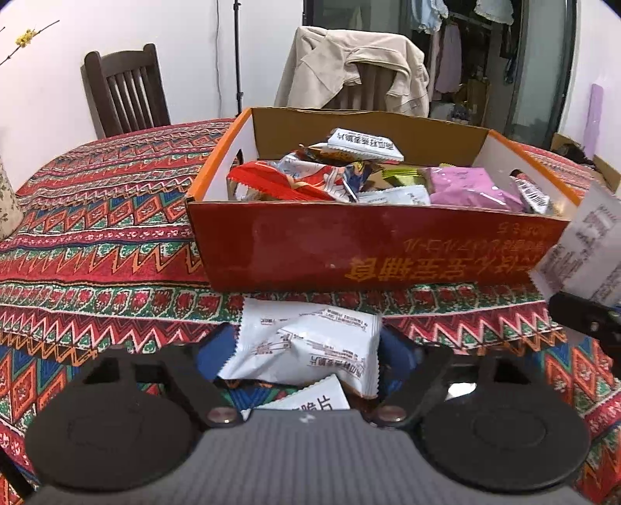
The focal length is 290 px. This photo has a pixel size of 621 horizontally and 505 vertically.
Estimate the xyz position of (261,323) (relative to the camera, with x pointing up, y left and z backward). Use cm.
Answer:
(-3.3, 2.5, -14.8)

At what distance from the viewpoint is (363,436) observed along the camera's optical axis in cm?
5.2

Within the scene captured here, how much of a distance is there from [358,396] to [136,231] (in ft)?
0.77

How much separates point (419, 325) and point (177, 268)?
0.17 m

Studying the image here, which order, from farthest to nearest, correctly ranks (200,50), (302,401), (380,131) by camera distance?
1. (200,50)
2. (380,131)
3. (302,401)

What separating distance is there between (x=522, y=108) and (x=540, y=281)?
8.888 feet

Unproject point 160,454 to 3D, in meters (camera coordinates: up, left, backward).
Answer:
(-0.038, 0.028, -0.041)

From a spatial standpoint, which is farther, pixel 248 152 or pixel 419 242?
pixel 248 152

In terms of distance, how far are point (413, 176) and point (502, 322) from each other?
167 mm

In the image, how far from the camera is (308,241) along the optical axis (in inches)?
6.10

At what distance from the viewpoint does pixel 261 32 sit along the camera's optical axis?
1259 mm

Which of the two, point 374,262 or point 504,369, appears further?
point 374,262

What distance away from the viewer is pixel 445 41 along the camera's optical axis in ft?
7.05

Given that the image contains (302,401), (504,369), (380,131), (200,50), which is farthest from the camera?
(200,50)

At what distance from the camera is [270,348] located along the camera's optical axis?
137 millimetres

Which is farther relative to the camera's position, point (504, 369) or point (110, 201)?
point (110, 201)

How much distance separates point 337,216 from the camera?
0.471 feet

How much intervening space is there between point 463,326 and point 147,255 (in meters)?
0.24

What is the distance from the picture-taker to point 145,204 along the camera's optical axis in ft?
0.88

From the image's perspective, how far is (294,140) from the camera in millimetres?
333

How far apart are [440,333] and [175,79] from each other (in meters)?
1.32

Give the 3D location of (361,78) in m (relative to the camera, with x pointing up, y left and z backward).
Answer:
(0.677, -0.199, -0.928)

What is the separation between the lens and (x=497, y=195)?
0.659ft
